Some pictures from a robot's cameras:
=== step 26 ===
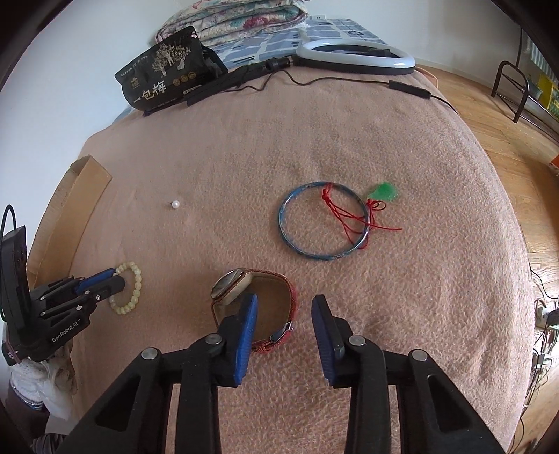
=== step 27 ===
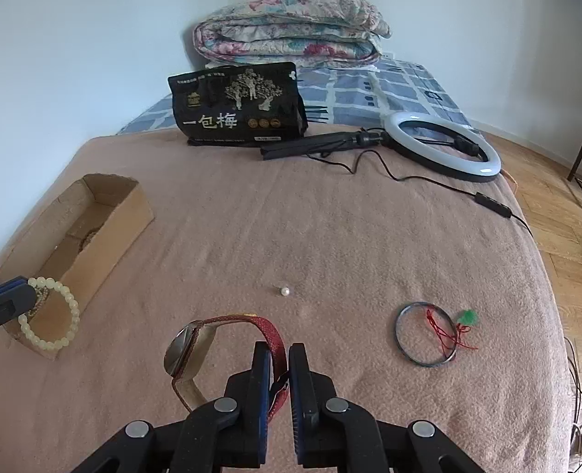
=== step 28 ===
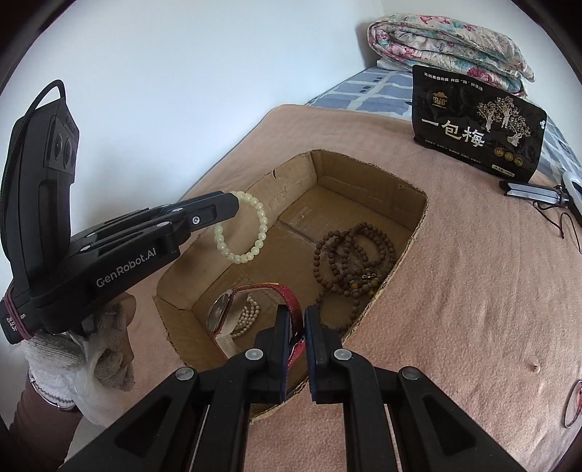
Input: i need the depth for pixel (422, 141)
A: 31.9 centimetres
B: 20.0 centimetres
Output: A
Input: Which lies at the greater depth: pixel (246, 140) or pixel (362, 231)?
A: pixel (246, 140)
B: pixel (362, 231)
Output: A
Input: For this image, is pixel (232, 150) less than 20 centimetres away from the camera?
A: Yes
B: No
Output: B
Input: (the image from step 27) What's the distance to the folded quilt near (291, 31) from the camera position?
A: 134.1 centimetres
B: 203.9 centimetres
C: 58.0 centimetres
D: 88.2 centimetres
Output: D
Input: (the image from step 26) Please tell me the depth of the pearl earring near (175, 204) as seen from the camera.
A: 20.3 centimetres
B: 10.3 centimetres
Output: A
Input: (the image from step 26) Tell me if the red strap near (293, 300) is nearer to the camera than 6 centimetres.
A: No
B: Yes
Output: A
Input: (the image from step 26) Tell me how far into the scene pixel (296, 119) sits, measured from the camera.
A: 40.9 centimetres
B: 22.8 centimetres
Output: B
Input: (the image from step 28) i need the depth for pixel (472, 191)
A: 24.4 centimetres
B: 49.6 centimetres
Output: A
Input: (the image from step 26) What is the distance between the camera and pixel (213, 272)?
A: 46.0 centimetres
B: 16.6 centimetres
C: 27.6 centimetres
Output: B
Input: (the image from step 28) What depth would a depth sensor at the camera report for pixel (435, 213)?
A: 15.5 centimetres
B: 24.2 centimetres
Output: B
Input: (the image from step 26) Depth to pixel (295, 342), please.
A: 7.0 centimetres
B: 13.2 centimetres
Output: B
